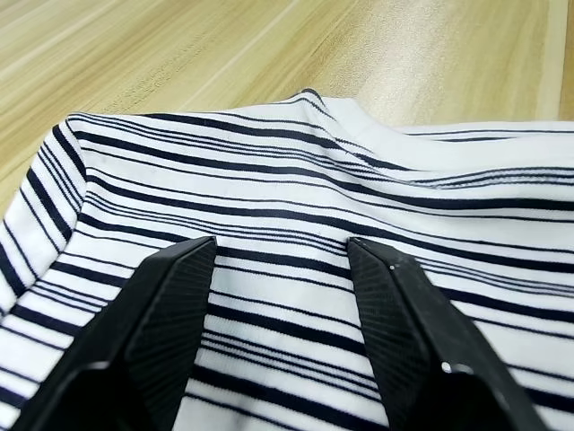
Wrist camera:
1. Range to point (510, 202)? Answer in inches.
It's about 3.7 inches away.
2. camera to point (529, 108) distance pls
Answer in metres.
0.128 metres, roughly.
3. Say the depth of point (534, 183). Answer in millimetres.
It's about 92 millimetres away.
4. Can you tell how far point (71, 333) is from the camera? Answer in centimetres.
Maybe 9.2 centimetres.
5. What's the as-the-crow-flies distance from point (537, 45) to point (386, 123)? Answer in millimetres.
Looks like 117 millimetres.
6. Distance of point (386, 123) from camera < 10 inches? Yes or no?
Yes.
